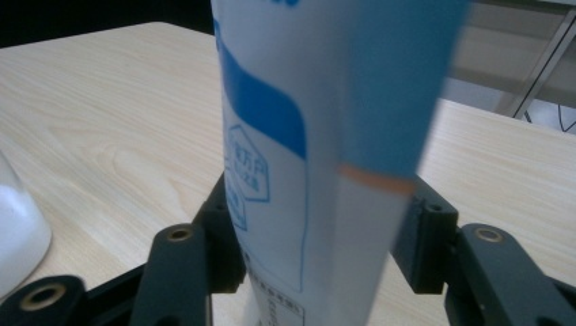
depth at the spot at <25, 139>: 27.5 centimetres
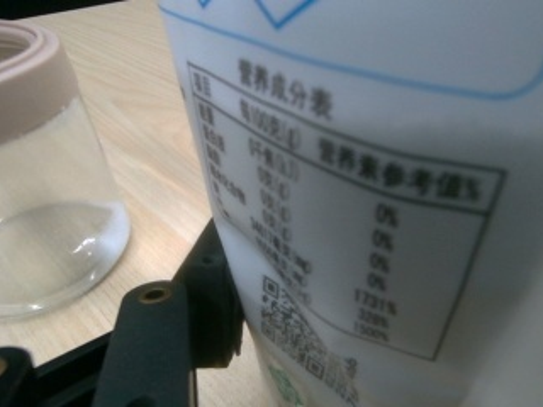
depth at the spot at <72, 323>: 15.6 centimetres
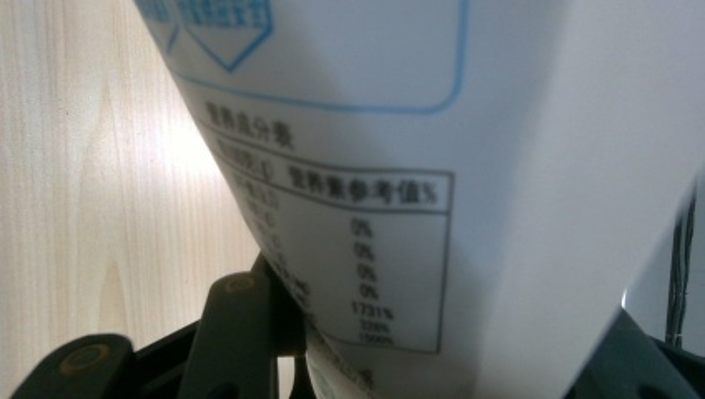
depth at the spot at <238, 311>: 7.1 centimetres
